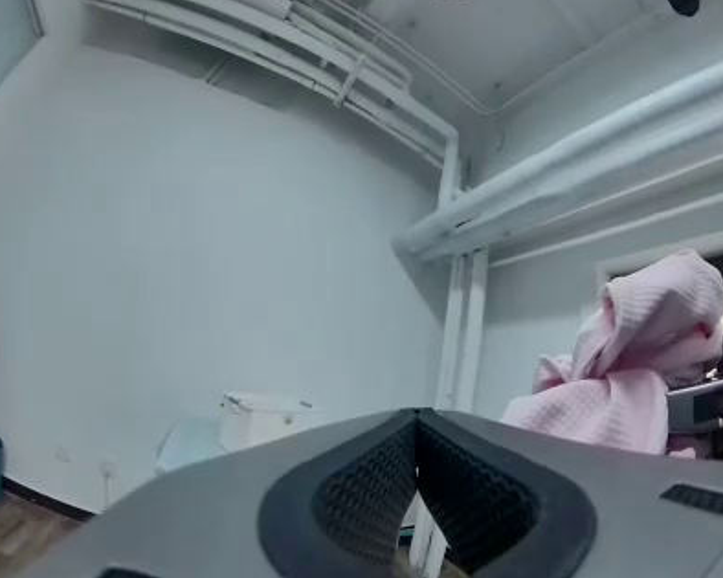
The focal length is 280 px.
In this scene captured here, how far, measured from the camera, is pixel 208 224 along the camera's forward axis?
139.2 centimetres

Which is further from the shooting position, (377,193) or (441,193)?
(377,193)

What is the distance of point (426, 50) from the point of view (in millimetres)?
1527

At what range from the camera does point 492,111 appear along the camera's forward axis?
1.63m

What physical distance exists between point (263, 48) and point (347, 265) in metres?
1.38

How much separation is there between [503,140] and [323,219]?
1318 mm

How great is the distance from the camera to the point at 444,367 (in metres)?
1.51

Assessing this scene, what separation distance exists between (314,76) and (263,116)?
1.361 feet

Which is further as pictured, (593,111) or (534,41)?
(534,41)

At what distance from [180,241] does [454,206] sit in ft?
4.65

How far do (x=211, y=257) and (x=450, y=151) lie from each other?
149.8 cm

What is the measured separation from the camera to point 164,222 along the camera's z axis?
1297mm

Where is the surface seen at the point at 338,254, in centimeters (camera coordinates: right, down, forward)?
(-14.0, -20.8, 166.9)

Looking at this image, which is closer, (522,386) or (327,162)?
(522,386)

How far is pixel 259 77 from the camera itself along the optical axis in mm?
1589

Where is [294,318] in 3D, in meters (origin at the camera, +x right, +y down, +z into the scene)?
(-0.364, 0.160, 1.517)

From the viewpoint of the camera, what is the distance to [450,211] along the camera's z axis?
1.37 meters

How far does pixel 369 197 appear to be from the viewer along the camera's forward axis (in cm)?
181.3

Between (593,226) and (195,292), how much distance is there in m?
2.03

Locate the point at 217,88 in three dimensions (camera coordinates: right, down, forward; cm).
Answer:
(-96.2, -123.0, 146.4)

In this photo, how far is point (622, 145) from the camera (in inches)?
25.46
